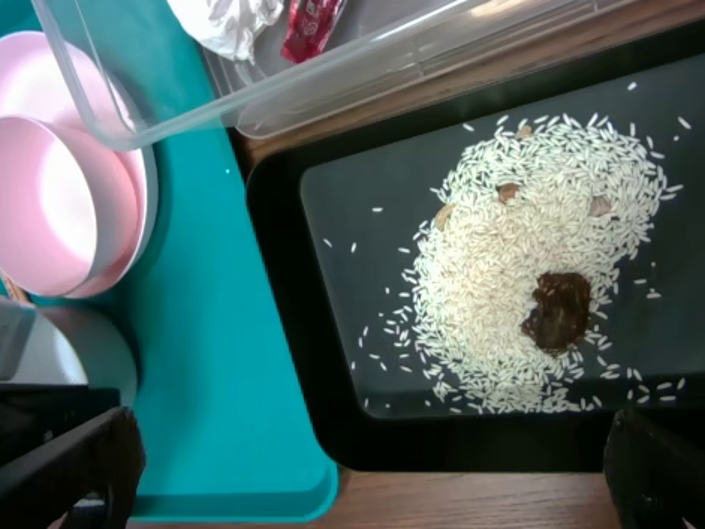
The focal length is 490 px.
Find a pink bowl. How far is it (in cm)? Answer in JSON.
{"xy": [51, 194], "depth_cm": 37.3}
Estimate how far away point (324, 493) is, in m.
0.339
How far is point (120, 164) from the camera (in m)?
0.322
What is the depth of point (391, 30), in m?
0.160
